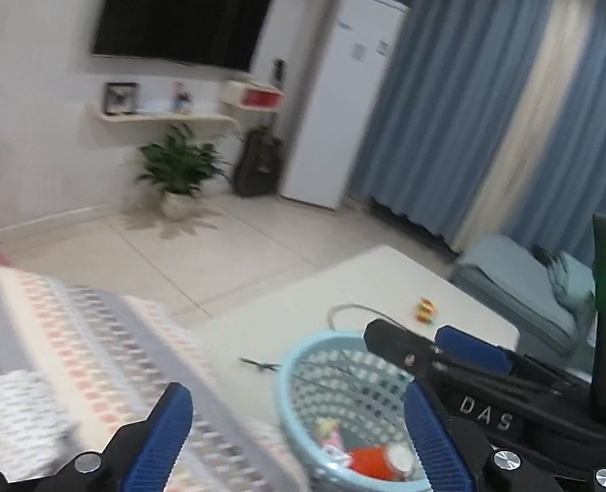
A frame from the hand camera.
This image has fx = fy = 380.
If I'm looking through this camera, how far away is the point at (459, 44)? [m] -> The camera is 2.3m from the point at (459, 44).
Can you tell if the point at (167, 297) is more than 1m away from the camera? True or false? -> True.
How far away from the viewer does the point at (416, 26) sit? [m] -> The point at (416, 26) sits about 2.4m away.
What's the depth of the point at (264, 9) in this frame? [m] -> Approximately 1.9m.
